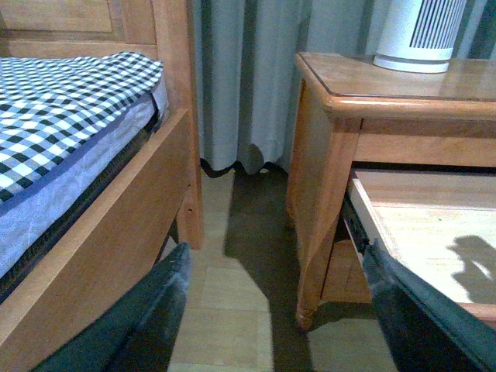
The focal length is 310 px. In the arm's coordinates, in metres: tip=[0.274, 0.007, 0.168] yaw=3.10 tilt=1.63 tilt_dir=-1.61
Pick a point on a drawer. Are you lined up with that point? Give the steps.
Drawer: pixel (432, 220)
Going straight down, the gripper lands: below the picture
Offset right in the picture ≈ 0.220 m
Offset up in the picture ≈ 0.232 m
Picture right, in the arm's axes = (cos(yaw), sin(yaw)) = (cos(3.10), sin(3.10)) = (-0.999, 0.042)
Picture up, in the arm's axes = (-sin(yaw), cos(yaw)) = (-0.042, -0.999)
Move = offset right * picture right + offset up * picture up = 0.220 * (-0.999, 0.042) + 0.232 * (-0.042, -0.999) = (-0.230, -0.223) m
Target = tip + move = (0.274, 0.007) + (-0.230, -0.223) = (0.044, -0.216) m
Length of the move = sqrt((-0.230)^2 + (-0.223)^2) = 0.320 m
Lined up (within 0.02 m)? 0.320 >= 0.02, so no
